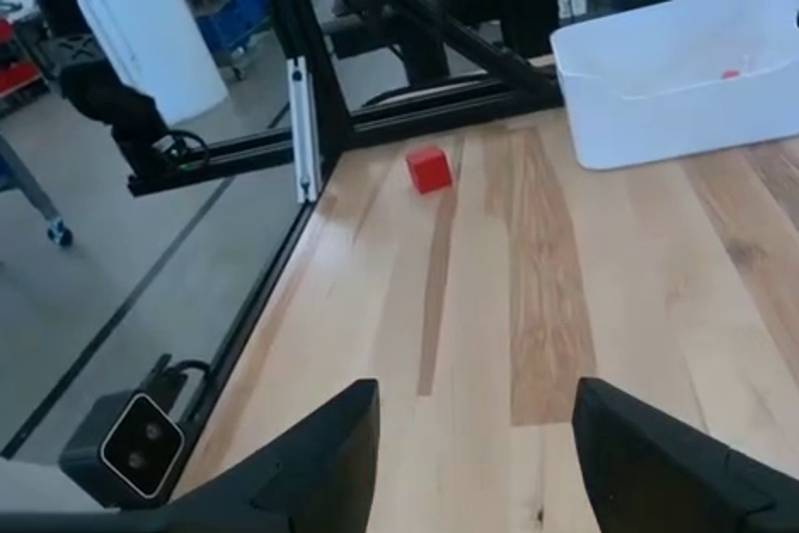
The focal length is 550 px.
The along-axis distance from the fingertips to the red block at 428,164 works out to 16.1 inches.
